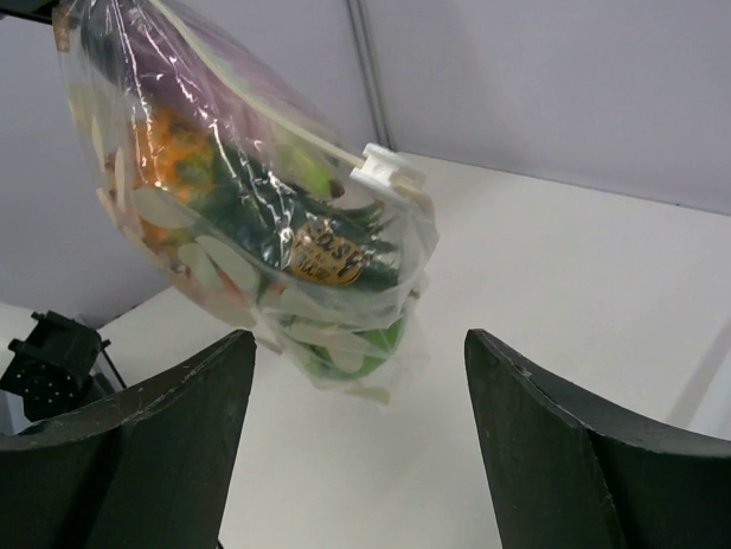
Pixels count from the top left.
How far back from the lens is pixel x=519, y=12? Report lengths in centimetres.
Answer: ~70.0 cm.
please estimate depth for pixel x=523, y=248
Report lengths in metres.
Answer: ~0.654 m.
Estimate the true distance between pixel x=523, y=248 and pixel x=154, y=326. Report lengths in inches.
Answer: ~22.1 in.
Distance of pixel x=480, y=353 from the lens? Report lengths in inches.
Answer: ~5.2 in.
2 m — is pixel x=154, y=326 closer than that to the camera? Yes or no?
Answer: Yes.
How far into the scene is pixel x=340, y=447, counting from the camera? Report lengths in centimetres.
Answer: ~46.0 cm.
